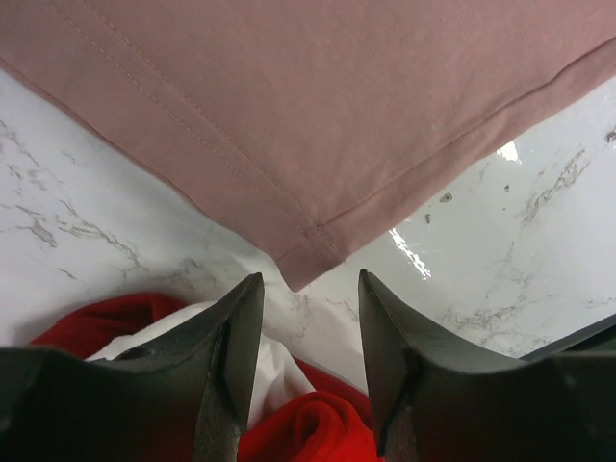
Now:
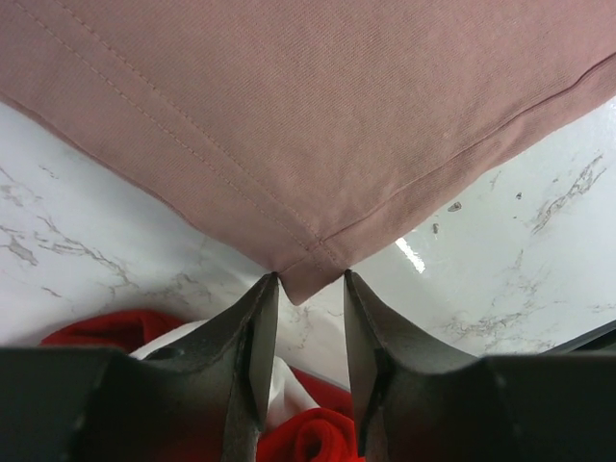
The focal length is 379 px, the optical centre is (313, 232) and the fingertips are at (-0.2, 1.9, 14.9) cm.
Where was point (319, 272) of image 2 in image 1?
[317, 258]
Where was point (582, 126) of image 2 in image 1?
[564, 120]
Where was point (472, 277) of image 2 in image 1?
[465, 268]
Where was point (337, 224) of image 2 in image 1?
[333, 211]
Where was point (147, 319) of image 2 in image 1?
[156, 301]
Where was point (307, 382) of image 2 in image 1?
[306, 368]
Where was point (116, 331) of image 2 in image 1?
[125, 313]
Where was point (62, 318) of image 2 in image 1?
[77, 299]
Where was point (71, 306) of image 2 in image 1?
[86, 288]
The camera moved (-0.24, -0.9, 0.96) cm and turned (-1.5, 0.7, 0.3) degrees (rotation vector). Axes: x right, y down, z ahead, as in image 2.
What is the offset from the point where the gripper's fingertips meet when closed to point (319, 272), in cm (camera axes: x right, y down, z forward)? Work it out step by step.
Same point in image 1: (317, 258)
Lens distortion: small
With the camera's turn undone = (317, 258) rotated by (1.5, -0.7, -0.3) degrees = (312, 248)
Shift in y = 248 − 272 = -24 px
Pixels from centre = 248 − 232 = 16 px
Depth = (focal length × move down − pixels from centre × move ahead) / shift = (379 × (-0.9) − 16 × 0.96) / (-24) = (-341.1 − 15.36) / (-24) = -356.46 / (-24) = 14.9 cm
Right of the camera = (x − centre x) × depth / focal length = (319 − 313) × 14.9 / 379 = 0.2 cm
Down from the camera = (y − centre y) × depth / focal length = (272 − 232) × 14.9 / 379 = 1.6 cm
From the fingertips = (right, down, depth) − fingertips = (0.2, 1.6, 14.9) − (-0.2, 1.9, 14.9) = (0.4, -0.3, 0.0) cm
Between the fingers? yes
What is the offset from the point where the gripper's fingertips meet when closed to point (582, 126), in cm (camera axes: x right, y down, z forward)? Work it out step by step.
Same point in image 1: (564, 120)
Lens distortion: small
With the camera's turn undone = (564, 120) rotated by (1.5, -0.7, -0.3) degrees = (559, 109)
Shift in x = 559 − 582 = -23 px
Pixels from centre = 559 − 313 = 246 px
Depth = (focal length × move right − pixels from centre × move ahead) / shift = (379 × (-0.24) − 246 × 0.96) / (-23) = (-90.96 − 236.16) / (-23) = -327.12 / (-23) = 14.2 cm
Right of the camera = (x − centre x) × depth / focal length = (582 − 313) × 14.2 / 379 = 10.1 cm
Down from the camera = (y − centre y) × depth / focal length = (126 − 232) × 14.2 / 379 = -4.0 cm
From the fingertips = (right, down, depth) − fingertips = (10.1, -4.0, 14.2) − (-0.2, 1.9, 14.9) = (10.3, -5.9, -0.7) cm
Between the fingers? no
